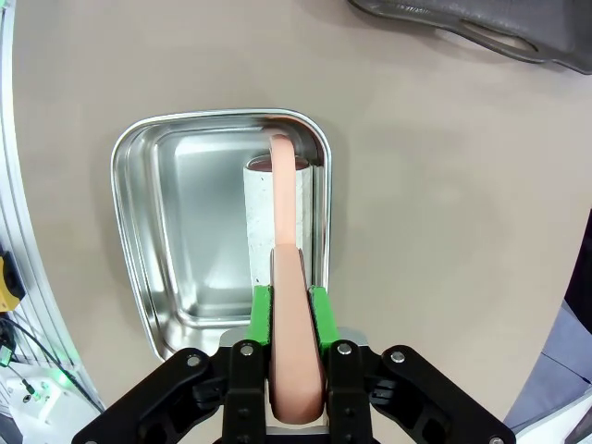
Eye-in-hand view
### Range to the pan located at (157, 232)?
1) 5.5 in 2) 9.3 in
2) 9.3 in

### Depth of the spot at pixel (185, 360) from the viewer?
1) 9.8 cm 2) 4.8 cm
1) 9.8 cm

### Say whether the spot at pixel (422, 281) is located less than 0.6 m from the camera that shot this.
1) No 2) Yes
2) Yes

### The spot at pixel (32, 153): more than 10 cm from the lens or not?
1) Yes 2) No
1) Yes

